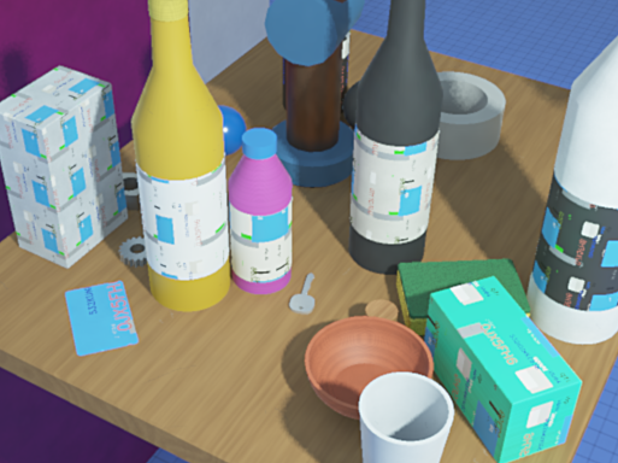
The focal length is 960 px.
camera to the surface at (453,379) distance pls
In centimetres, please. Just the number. 80.8
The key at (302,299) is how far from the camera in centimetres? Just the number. 90.5
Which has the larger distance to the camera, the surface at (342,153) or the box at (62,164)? surface at (342,153)
